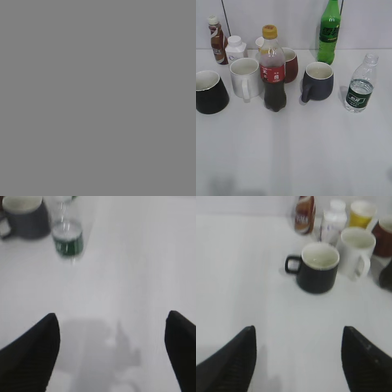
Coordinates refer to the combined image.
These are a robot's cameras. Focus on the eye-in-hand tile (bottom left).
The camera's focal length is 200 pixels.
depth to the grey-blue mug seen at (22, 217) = 374 millimeters
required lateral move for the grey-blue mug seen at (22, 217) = left
